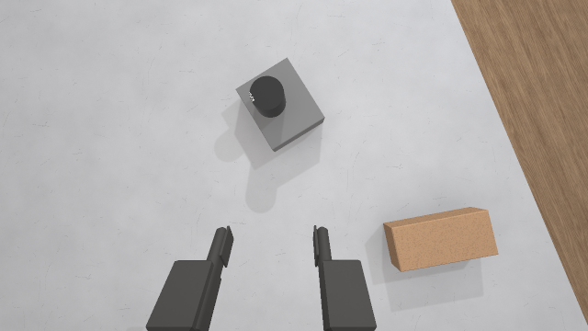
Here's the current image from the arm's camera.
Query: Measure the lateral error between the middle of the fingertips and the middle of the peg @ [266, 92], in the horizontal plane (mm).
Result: 102
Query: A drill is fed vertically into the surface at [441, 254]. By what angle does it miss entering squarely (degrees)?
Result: 0
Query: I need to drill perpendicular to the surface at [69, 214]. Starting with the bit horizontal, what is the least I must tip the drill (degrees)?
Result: 90
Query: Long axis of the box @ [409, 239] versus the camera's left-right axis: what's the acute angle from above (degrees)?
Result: 11
